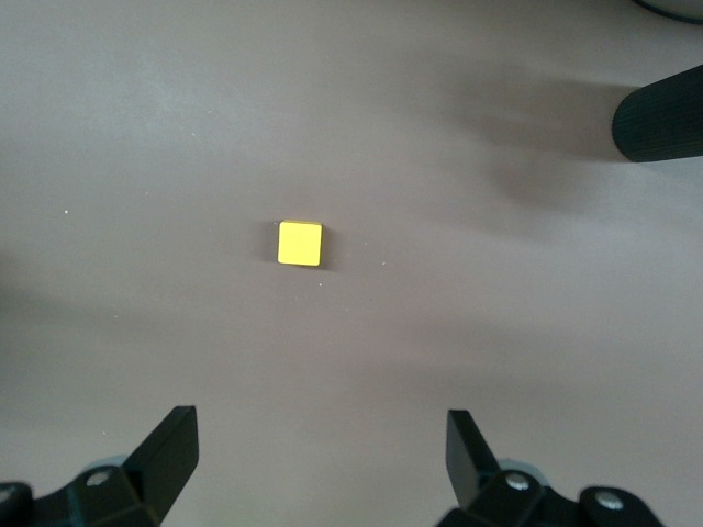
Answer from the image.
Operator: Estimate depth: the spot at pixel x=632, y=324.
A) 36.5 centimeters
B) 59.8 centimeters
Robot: B
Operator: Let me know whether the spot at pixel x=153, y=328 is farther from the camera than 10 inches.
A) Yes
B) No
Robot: A
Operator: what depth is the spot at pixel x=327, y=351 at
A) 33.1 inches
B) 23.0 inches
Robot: B
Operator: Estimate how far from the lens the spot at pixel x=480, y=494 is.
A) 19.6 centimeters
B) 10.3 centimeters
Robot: B
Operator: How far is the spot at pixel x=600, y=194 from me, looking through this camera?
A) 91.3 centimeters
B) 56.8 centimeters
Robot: B
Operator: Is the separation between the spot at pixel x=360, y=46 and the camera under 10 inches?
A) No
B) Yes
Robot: A
